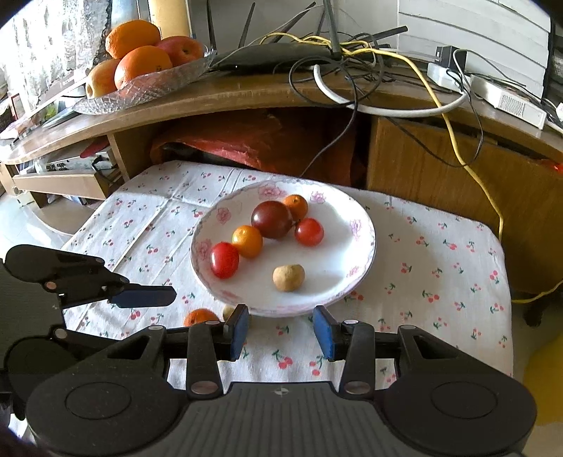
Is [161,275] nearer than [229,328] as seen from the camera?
No

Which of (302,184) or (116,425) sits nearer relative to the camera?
(116,425)

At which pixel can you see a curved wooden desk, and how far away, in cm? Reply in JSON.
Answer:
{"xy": [246, 95], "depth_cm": 25.3}

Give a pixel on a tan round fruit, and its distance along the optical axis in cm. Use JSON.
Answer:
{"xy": [288, 277], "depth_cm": 22.2}

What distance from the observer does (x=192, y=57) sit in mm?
291

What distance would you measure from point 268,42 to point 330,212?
0.415 metres

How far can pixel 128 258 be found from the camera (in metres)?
0.282

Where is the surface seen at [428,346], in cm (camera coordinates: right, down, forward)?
(4.8, 3.3, 7.2)

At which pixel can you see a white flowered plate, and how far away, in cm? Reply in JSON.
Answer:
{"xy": [338, 246], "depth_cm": 26.6}

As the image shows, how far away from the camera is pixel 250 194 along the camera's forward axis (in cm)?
30.9

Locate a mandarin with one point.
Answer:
[200, 317]

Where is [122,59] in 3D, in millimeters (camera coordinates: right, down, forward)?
(-211, -248, 226)

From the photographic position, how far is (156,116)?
0.276m

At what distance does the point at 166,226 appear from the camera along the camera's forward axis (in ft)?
1.044

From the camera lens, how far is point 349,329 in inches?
3.89

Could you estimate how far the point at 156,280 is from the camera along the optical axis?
262 millimetres

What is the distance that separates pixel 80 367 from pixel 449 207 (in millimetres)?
372

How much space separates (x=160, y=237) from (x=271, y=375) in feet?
0.719

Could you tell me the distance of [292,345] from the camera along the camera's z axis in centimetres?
20.9

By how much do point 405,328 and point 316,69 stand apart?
284mm

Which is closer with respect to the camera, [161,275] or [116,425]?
[116,425]
